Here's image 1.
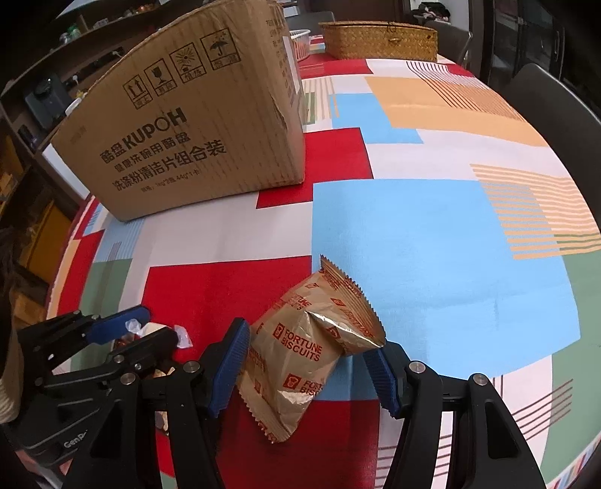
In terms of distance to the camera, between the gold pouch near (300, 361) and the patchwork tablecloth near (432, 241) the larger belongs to the patchwork tablecloth.
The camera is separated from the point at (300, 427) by 102 mm.
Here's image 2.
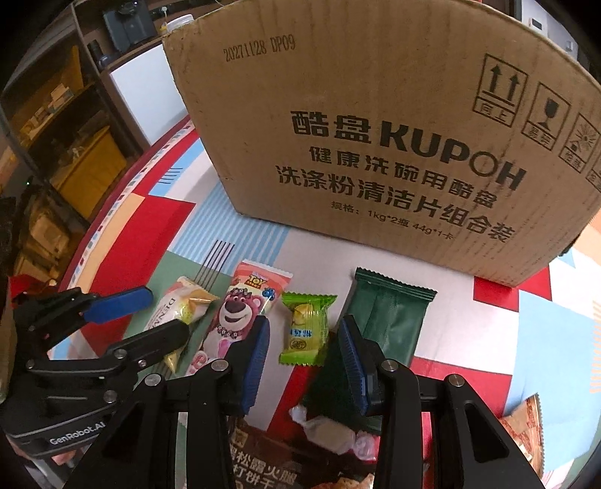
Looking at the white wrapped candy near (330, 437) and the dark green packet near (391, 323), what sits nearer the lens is the white wrapped candy.
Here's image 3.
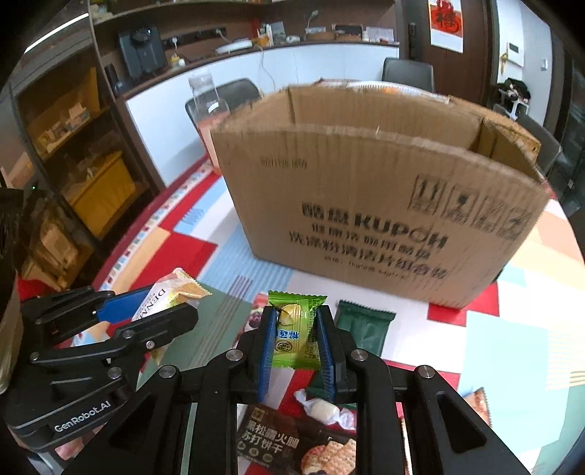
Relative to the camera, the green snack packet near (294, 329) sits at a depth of 104 mm.
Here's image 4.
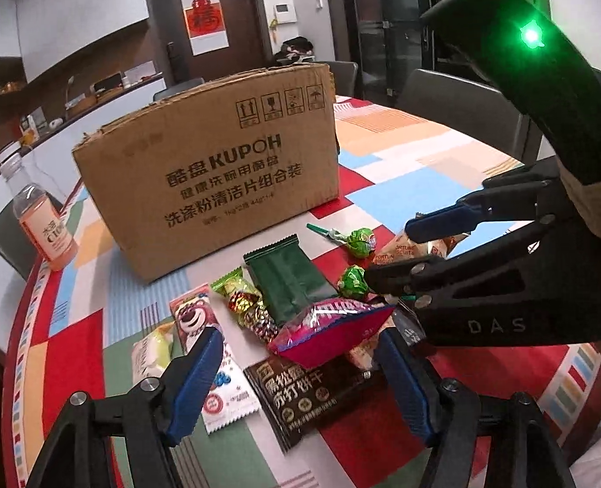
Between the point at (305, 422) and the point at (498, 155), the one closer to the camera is the point at (305, 422).
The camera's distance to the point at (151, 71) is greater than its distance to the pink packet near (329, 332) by 1446 mm.
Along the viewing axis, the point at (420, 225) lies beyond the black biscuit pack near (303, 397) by 34 mm.
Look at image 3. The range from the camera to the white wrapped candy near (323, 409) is 143 mm.
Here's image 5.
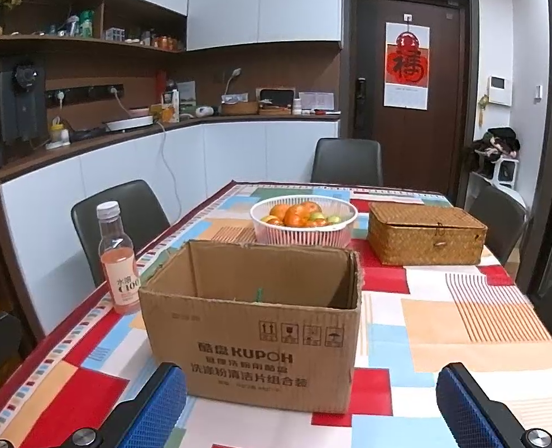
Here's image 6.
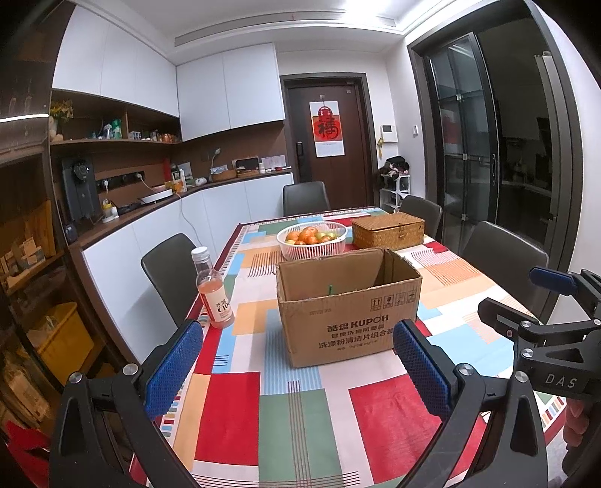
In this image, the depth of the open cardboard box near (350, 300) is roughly 326 mm.
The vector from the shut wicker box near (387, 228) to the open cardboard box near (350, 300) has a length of 490 mm.
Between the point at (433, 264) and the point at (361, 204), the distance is 2188 mm.
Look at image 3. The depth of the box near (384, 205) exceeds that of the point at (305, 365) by 22 mm.
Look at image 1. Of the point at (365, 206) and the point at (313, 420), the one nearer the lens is the point at (313, 420).
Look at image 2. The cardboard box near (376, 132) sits 78 mm from the camera.
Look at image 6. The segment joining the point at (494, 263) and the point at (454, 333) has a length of 423 mm.
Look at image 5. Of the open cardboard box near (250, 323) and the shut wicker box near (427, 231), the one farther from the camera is the shut wicker box.
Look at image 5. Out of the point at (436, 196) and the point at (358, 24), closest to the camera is the point at (436, 196).
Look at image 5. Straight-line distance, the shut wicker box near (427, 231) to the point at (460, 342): 276 mm.
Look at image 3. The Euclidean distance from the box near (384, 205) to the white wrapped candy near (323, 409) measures 154 mm.
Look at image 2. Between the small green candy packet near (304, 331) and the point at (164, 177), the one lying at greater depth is the point at (164, 177).
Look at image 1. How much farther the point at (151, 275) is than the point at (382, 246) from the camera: 30 mm.
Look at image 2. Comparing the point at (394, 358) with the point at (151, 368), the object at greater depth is the point at (151, 368).
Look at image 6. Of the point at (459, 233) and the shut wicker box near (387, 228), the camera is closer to the shut wicker box near (387, 228).
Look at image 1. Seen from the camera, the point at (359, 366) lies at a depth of 113 mm.
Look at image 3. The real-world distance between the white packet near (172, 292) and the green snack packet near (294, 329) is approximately 78 mm.
